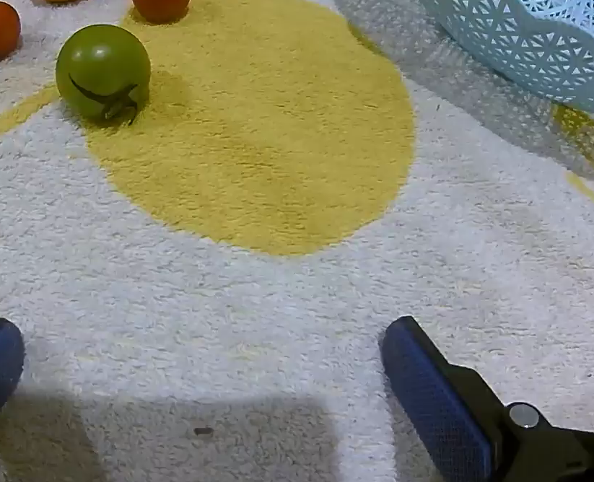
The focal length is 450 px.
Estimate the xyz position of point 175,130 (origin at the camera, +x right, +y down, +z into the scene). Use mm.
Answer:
(-42, -39, 147)

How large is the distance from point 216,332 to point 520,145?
14.0cm

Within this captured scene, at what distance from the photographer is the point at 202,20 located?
0.187 meters

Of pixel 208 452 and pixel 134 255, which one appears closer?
pixel 208 452

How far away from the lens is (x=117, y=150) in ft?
0.454

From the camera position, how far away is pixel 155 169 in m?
0.137

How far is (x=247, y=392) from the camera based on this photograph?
0.347ft

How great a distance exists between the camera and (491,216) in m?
0.144

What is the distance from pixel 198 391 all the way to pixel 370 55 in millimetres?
156

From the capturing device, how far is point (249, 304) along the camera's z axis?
0.389 feet

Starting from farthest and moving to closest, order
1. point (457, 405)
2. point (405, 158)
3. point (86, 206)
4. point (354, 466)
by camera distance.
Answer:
point (405, 158) > point (86, 206) > point (354, 466) > point (457, 405)

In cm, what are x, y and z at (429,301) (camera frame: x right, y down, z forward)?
(3.9, 1.8, 12.5)

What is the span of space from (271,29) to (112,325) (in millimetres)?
149

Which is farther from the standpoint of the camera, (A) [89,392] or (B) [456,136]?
(B) [456,136]

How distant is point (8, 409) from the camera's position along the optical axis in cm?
8.9

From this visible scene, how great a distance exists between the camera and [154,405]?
0.100 meters

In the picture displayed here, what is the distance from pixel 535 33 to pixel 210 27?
0.140 m

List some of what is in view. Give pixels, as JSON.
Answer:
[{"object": "light blue lattice basket", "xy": [529, 1]}]
